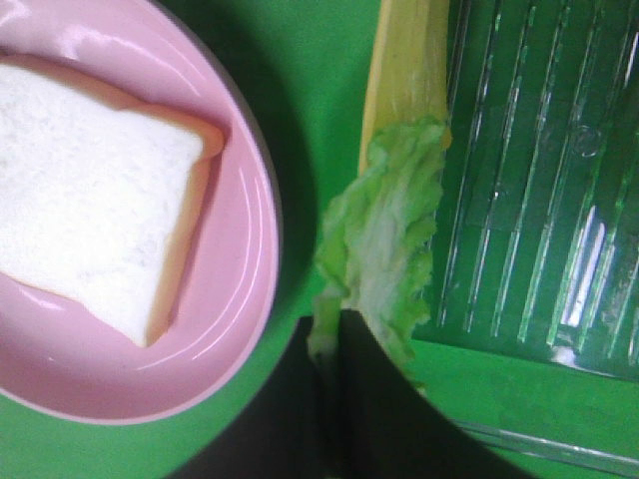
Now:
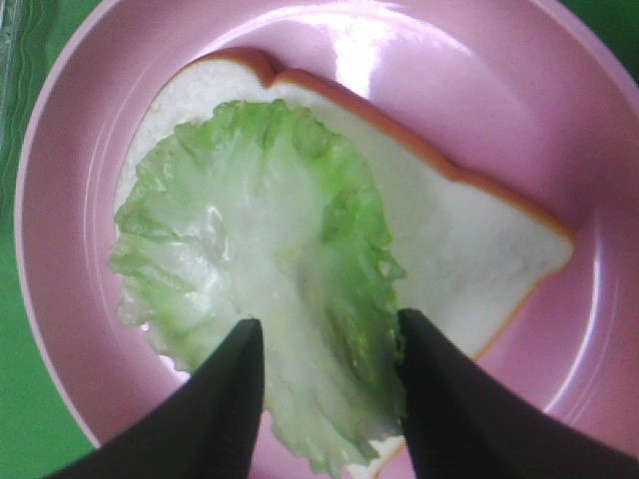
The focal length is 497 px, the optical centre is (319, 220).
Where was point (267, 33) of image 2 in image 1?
out of view
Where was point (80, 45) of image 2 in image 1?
out of view
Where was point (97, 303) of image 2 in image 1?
out of view
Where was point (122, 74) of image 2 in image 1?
out of view
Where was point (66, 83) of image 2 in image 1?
out of view
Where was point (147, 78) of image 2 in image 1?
out of view
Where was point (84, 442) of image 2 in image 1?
out of view
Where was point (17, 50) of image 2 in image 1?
out of view
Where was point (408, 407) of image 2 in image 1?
on the gripper
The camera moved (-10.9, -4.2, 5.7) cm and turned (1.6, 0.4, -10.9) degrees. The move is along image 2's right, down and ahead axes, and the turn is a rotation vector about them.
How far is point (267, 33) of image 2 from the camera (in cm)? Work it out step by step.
Same point in image 1: out of view, so can't triangulate
Depth ≈ 16.8 cm
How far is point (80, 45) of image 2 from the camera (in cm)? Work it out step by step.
Same point in image 1: out of view, so can't triangulate
Depth ≈ 15.9 cm
